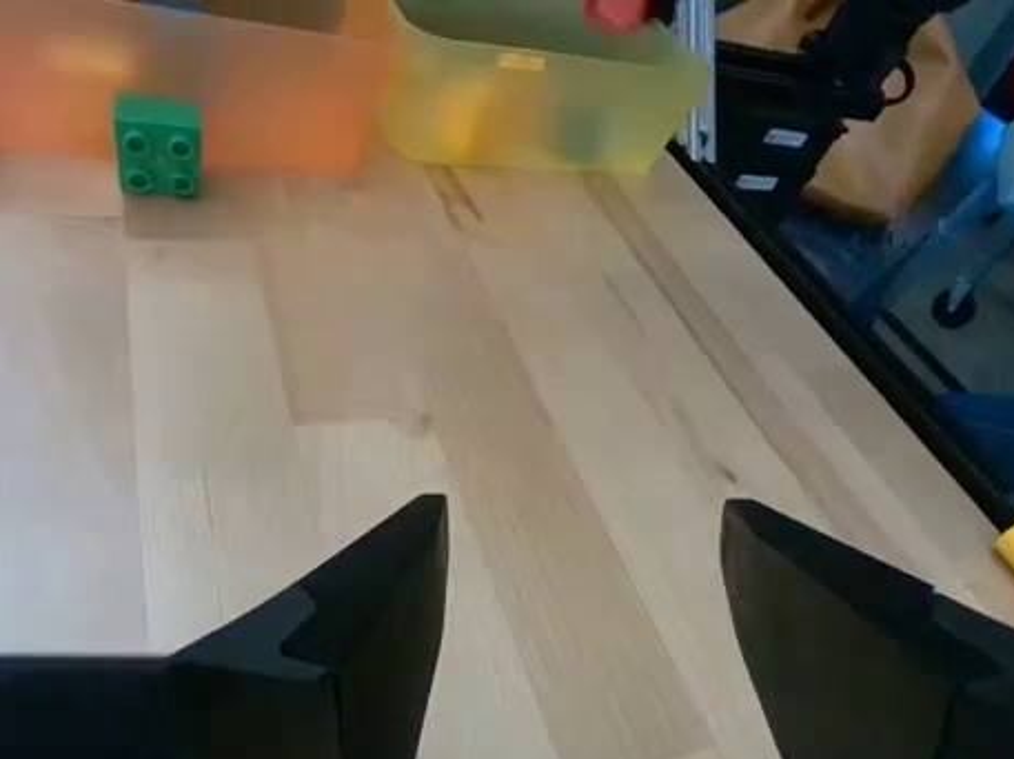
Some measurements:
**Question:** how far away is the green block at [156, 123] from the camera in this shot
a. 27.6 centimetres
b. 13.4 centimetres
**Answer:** a.

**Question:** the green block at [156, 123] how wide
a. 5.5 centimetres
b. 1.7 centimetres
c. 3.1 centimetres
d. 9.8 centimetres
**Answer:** c.

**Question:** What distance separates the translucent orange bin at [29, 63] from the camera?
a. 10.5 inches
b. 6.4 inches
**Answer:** a.

